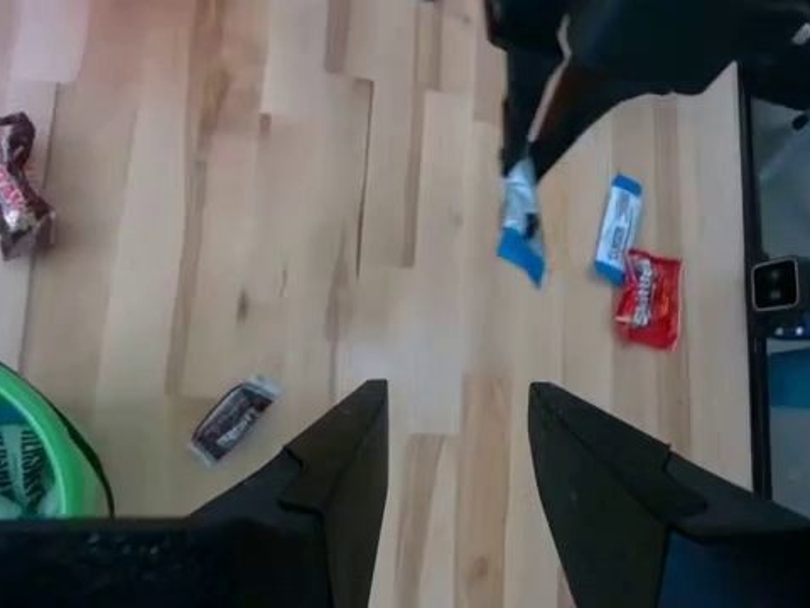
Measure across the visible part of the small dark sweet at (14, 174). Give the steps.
Real span ≈ 9.3 cm
Edge pixels: (2, 117), (32, 251)
Span in pixels = √((32 - 2)² + (251 - 117)²) = 137 px
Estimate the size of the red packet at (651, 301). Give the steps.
Real span ≈ 7.8 cm
Edge pixels: (643, 343), (661, 257)
Span in pixels = √((661 - 643)² + (343 - 257)²) = 88 px
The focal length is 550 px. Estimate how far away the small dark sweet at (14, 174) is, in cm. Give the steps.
Distance from the camera = focal length · real span / span in pixels = 550 · 9.3 / 137 = 37.3 cm
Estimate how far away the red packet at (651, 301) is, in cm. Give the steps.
Distance from the camera = focal length · real span / span in pixels = 550 · 7.8 / 88 = 48.8 cm
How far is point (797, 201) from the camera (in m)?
1.573
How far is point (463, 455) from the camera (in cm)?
42.4
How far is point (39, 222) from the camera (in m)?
0.360
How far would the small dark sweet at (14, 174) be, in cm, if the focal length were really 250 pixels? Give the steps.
Distance from the camera = focal length · real span / span in pixels = 250 · 9.3 / 137 = 17.0 cm
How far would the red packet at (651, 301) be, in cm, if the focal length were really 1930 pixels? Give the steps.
Distance from the camera = focal length · real span / span in pixels = 1930 · 7.8 / 88 = 171.1 cm
